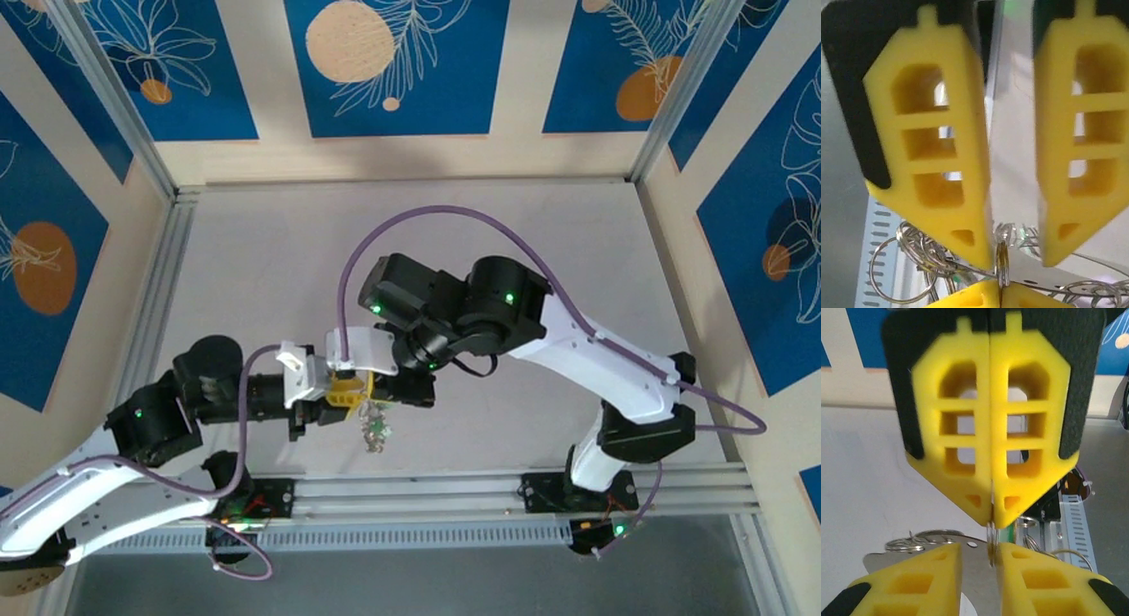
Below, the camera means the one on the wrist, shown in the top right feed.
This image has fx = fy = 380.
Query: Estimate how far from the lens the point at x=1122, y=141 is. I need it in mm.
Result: Around 75 mm.
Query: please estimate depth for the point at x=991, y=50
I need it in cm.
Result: Around 44 cm.
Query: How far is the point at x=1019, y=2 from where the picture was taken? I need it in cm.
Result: Around 44 cm.
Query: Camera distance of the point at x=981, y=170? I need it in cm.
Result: Around 8 cm.
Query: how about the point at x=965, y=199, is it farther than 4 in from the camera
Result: No.
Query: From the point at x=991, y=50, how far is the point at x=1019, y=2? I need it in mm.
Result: Around 68 mm.
